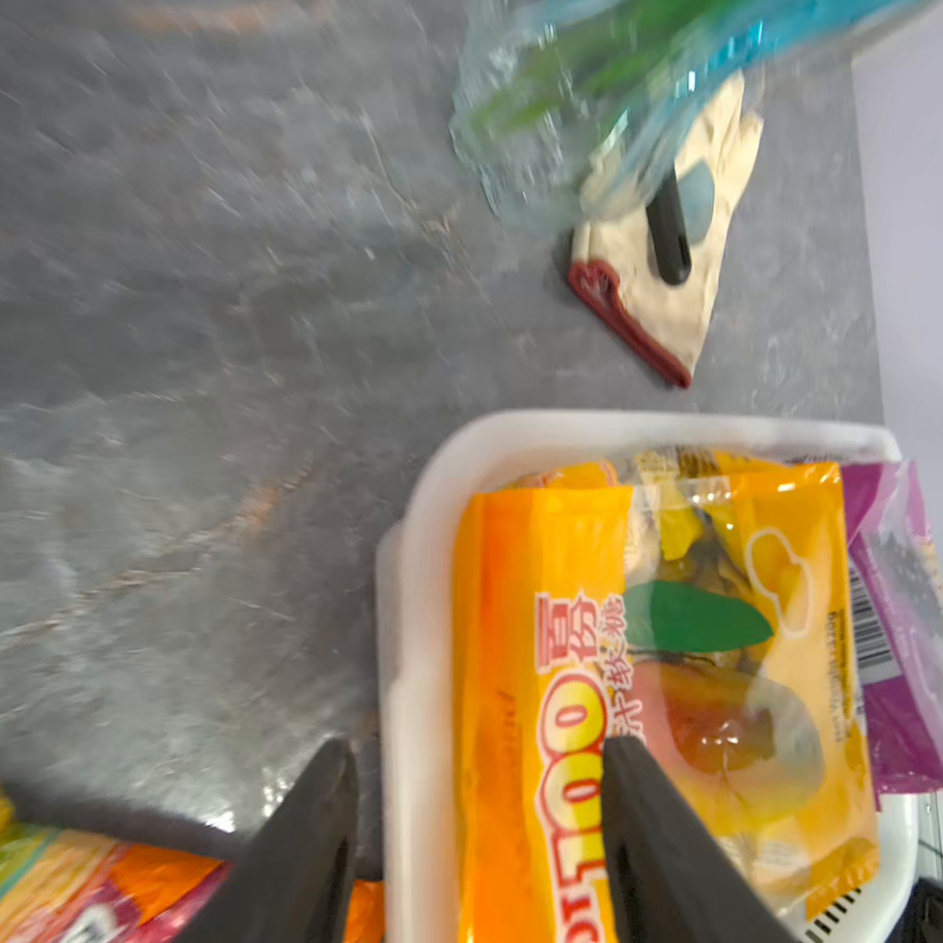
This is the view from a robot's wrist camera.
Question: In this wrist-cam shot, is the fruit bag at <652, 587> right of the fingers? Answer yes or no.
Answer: yes

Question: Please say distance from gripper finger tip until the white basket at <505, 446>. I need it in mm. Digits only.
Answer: 73

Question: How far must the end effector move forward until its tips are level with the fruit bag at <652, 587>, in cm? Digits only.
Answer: 6.0

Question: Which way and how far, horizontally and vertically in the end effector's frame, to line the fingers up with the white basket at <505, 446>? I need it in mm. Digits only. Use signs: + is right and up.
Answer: [9, 28]

